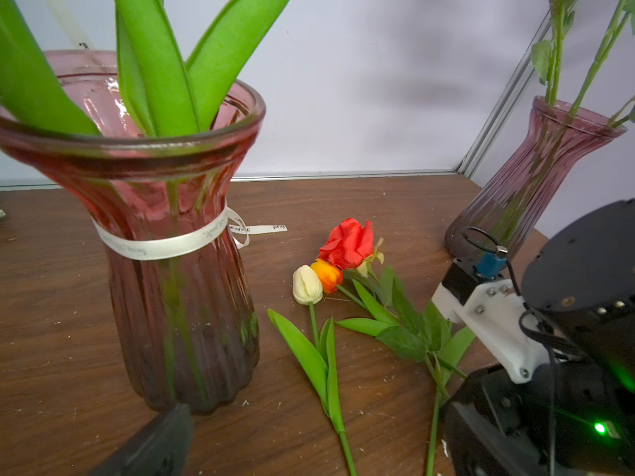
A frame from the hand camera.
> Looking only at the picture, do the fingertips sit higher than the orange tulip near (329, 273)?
no
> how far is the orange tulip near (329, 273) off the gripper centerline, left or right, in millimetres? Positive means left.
-17
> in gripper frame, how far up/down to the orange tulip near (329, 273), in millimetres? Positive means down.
75
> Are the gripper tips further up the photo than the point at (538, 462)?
yes
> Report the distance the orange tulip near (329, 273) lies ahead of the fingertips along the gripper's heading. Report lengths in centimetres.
22
